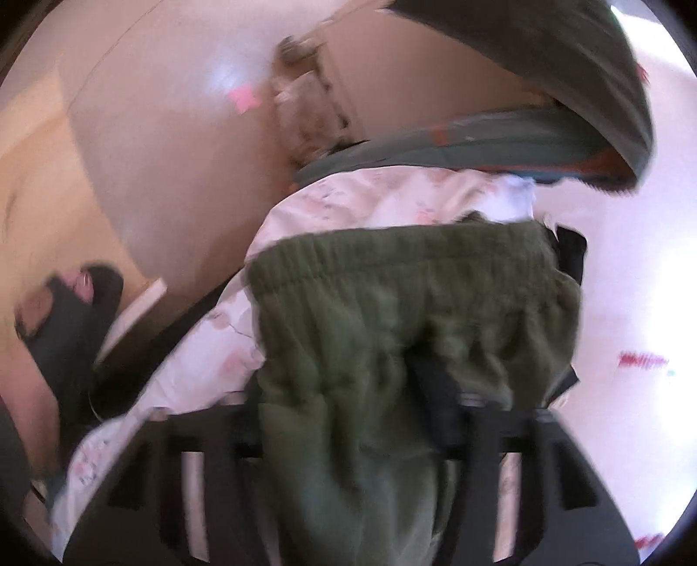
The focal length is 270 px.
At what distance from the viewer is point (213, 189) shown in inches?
16.90

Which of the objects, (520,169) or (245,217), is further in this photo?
(245,217)

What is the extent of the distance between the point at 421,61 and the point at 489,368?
0.506 m

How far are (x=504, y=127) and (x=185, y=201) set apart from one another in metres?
0.501

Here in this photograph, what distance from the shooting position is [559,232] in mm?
382

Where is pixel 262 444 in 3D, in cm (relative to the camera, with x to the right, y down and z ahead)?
(-2.5, 4.7, 6.3)

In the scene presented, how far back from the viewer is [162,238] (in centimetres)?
36.6

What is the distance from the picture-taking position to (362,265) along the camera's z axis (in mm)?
94

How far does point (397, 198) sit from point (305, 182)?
33.2cm

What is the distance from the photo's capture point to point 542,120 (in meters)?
0.211

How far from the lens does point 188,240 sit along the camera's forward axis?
40.4cm

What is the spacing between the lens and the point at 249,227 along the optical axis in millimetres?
496

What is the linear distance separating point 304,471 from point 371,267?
2.80 inches

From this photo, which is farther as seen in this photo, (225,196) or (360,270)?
(225,196)

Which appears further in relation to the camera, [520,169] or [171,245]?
[171,245]

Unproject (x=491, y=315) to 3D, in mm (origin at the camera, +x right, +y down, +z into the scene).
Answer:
(60, 15, 102)

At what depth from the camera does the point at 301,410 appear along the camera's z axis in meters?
0.076
